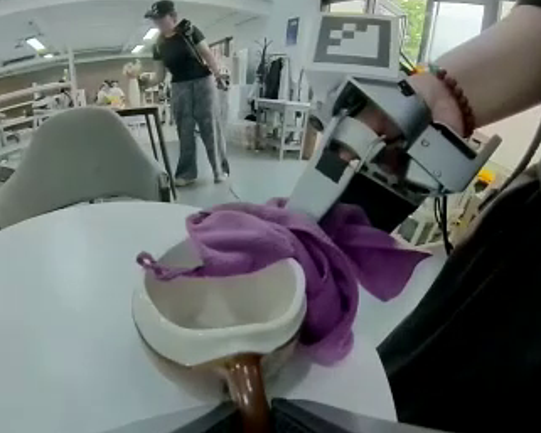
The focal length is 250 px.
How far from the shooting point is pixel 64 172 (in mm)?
607

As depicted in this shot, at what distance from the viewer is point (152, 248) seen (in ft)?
0.90

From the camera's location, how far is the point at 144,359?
15.8 centimetres

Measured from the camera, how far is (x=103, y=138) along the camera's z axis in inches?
25.20
